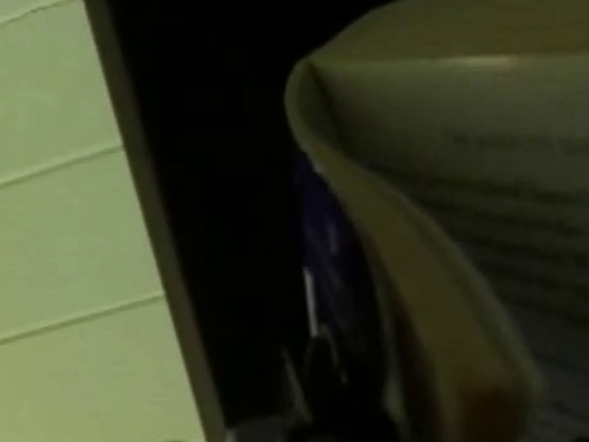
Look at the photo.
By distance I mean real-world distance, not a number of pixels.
Now find how far point (118, 180) is from point (152, 178). A rough figure will do.

30 cm

Is it the case that point (152, 178) is closer to the camera than point (20, 53)? Reply YES or NO.

YES

Can you tell me whether point (477, 432) or point (75, 73) is closer to the camera?

Point (477, 432)

distance camera point (49, 235)
A rough figure will do.

49 cm

Give me the depth of point (92, 385). A rough figure will do.

50 cm

Find the distance between point (118, 180) and the camera. A rough figure will do.

49 cm

